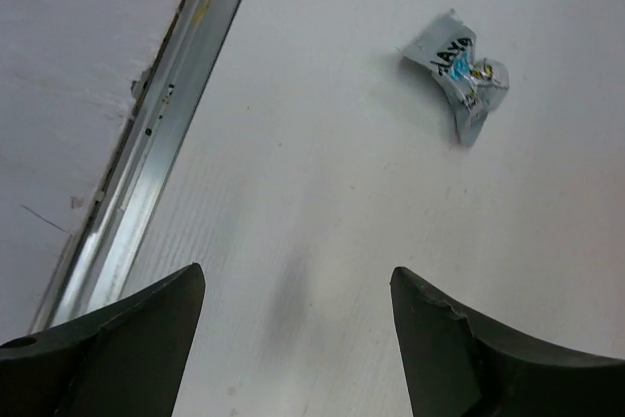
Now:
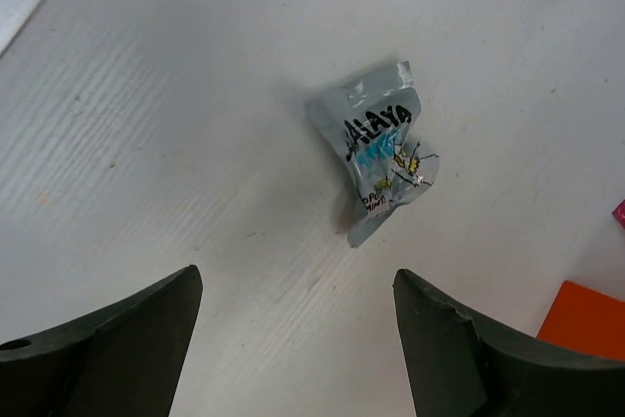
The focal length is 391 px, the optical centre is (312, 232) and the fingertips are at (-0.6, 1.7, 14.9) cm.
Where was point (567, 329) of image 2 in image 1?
out of view
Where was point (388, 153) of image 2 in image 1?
[465, 72]
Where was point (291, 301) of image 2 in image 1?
[435, 211]
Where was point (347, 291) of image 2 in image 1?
[477, 191]
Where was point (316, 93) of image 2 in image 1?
[399, 53]
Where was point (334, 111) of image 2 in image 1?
[416, 59]
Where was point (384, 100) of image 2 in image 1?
[447, 40]
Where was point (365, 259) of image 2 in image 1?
[481, 161]
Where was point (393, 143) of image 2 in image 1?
[466, 63]
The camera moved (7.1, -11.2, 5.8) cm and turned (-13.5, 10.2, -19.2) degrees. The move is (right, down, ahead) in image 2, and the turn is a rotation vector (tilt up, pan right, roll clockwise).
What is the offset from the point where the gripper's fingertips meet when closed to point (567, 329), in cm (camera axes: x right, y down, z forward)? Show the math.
Same point in image 1: out of view, so can't triangulate
Depth by eye: about 30.3 cm
Right of the camera: about 20.0 cm
Down from the camera: about 7.6 cm
Offset = (right, down, depth) - fingertips = (20.0, 7.6, 30.3) - (-0.6, 1.7, 14.9) = (20.6, 5.9, 15.4) cm
Between the fingers? no
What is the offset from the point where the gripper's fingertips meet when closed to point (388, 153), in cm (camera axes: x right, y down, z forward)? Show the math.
Same point in image 1: (465, 72)
Lens distortion: small
Without the rotation = (465, 72) rotated by (13.5, -10.2, 19.2) degrees = (463, 22)
Shift in y = 22 - 153 = -131 px
Pixels from centre = 22 - 232 = -210 px
Depth = (focal length * move down - pixels from centre * move ahead) / shift = (391 * (-11.2) - (-210) * 5.8) / (-131) = (-4379.2 - (-1218)) / (-131) = -3161.2 / (-131) = 24.1 cm
Right of the camera = (x - centre x) * depth / focal length = (388 - 312) * 24.1 / 391 = 4.7 cm
Down from the camera = (y - centre y) * depth / focal length = (153 - 232) * 24.1 / 391 = -4.9 cm
Offset = (right, down, depth) - fingertips = (4.7, -4.9, 24.1) - (-0.6, 1.7, 14.9) = (5.3, -6.6, 9.2) cm
Between the fingers? no
